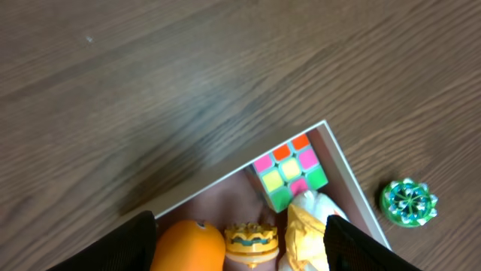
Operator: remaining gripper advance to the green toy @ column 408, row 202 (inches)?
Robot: 5.4 in from the fingertips.
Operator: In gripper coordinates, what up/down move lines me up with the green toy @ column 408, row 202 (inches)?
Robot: Shift 4.4 in down.
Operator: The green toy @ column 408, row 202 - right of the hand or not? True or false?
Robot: true
